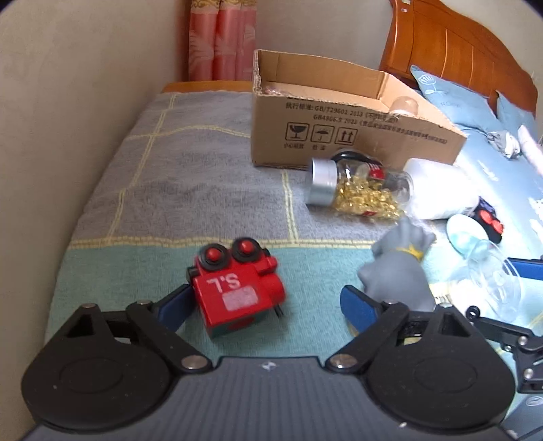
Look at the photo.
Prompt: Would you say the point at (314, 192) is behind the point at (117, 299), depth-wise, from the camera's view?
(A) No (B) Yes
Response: B

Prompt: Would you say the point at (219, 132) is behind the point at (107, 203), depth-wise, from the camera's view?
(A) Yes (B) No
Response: A

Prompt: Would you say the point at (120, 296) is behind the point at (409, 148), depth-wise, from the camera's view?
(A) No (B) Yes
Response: A

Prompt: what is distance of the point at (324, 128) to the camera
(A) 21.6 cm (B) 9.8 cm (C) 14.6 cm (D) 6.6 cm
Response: A

